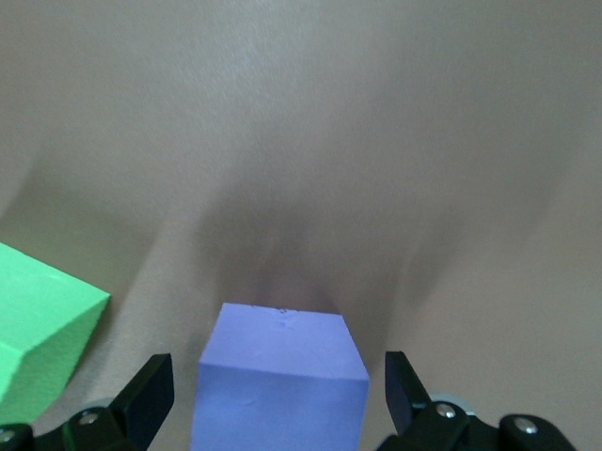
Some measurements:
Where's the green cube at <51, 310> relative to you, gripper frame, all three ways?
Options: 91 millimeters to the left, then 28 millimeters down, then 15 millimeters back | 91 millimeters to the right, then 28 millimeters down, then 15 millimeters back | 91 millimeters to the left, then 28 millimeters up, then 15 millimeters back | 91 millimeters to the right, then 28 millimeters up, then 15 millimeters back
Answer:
91 millimeters to the left, then 28 millimeters up, then 15 millimeters back
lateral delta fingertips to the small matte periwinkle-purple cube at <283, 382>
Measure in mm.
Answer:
4 millimeters to the right
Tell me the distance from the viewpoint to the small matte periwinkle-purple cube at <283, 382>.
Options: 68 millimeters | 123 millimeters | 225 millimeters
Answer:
123 millimeters
